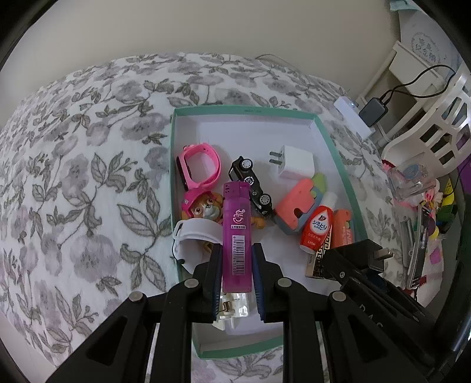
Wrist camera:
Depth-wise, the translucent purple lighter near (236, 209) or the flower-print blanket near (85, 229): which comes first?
The translucent purple lighter

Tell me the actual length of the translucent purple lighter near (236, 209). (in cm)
~8.1 centimeters

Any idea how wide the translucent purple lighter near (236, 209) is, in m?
~0.019 meters

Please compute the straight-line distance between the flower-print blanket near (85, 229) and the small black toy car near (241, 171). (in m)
~0.209 meters

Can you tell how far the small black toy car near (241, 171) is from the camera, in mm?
~196 millimeters

